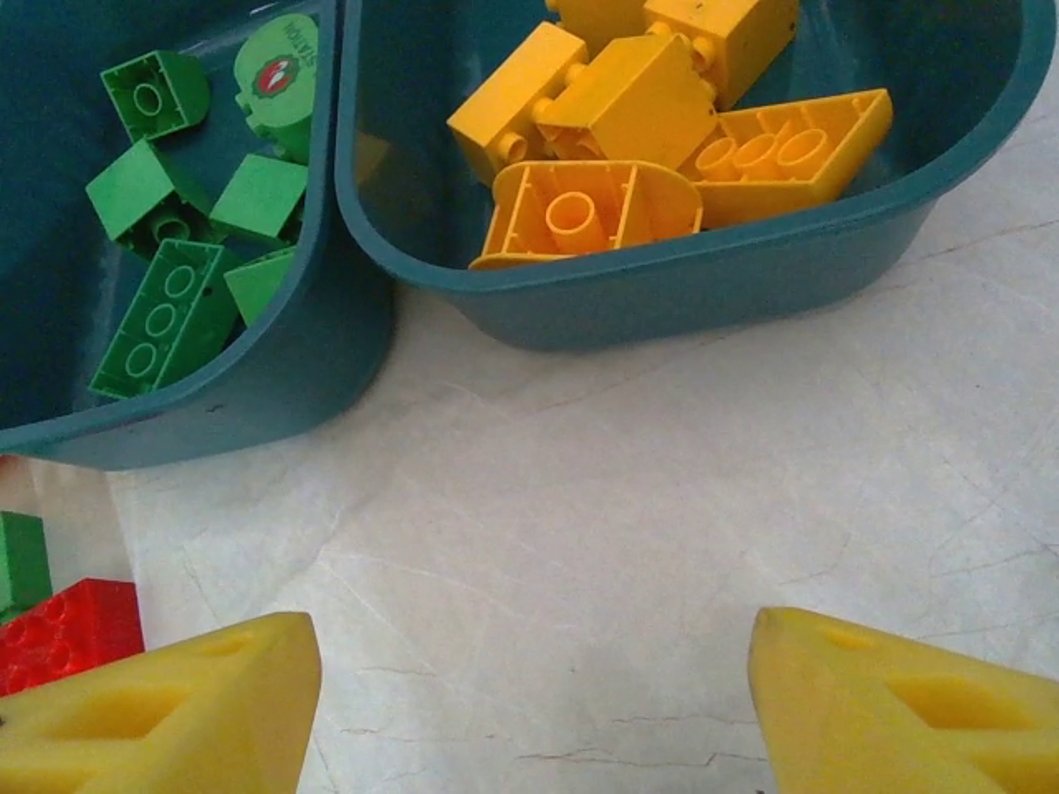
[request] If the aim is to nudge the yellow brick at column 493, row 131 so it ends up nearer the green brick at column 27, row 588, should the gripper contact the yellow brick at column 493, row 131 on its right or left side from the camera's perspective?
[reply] right
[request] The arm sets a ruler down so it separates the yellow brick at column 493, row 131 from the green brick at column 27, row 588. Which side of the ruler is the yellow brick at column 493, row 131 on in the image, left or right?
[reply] right
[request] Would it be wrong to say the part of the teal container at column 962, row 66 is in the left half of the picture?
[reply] yes
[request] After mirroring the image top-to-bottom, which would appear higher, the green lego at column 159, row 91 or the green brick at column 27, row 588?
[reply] the green brick
